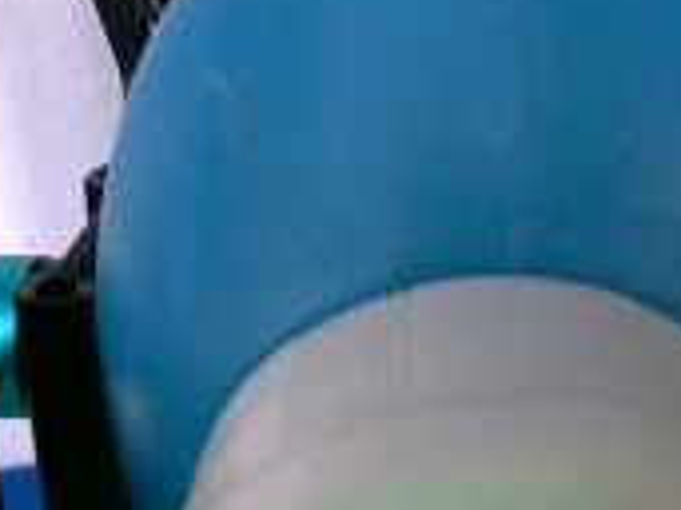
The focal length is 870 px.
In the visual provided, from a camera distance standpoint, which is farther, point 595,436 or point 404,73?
point 404,73

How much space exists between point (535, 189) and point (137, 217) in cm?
4.0

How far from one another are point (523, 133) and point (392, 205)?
14 mm

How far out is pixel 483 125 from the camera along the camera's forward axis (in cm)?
7.8

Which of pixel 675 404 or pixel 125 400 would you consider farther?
pixel 125 400

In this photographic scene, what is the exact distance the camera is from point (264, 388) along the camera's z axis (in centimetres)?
7.2

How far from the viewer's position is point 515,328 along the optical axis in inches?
2.69

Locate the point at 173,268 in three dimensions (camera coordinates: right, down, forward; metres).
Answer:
(-0.016, 0.001, 0.086)

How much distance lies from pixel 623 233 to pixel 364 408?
1.23 inches

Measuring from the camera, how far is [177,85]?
8.5 cm

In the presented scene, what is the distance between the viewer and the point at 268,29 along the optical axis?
0.082 m

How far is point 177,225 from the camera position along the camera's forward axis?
0.279ft

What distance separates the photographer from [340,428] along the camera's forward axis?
63 mm

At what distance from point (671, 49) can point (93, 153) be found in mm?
218

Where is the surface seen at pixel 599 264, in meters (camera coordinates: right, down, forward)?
(0.023, 0.001, 0.078)

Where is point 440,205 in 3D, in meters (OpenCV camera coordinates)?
(0.009, -0.005, 0.078)

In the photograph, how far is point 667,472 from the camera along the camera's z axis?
2.22 inches

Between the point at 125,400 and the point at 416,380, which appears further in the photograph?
the point at 125,400

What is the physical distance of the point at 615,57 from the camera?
79 mm

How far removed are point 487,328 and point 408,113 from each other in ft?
0.072
